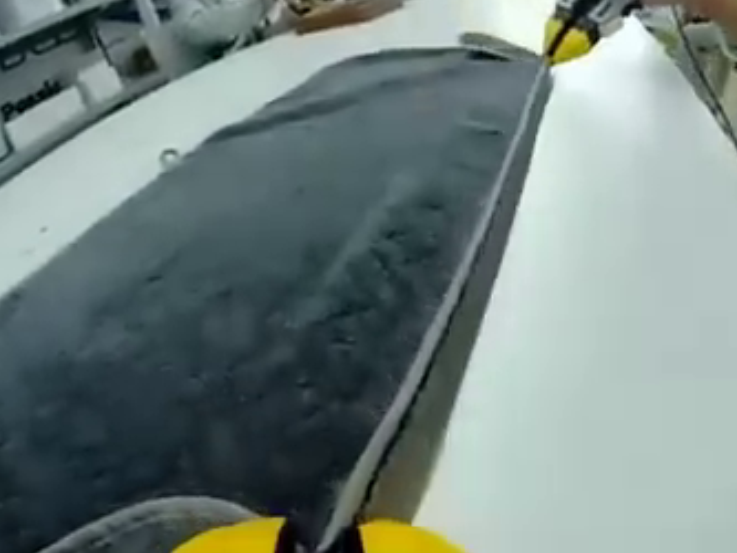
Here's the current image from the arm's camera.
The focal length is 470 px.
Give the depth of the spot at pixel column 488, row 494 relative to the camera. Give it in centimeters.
The distance from the camera to the spot at pixel column 488, row 494 is 12.2cm.

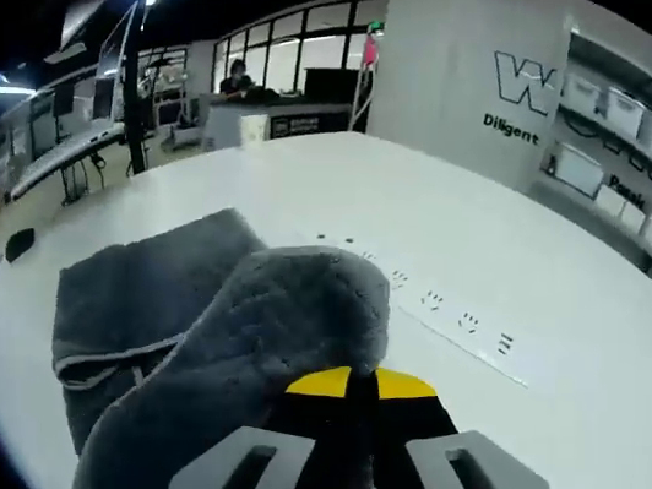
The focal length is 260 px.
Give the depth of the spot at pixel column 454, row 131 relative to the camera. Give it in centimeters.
The distance from the camera to the spot at pixel column 454, row 131 is 200.9cm.

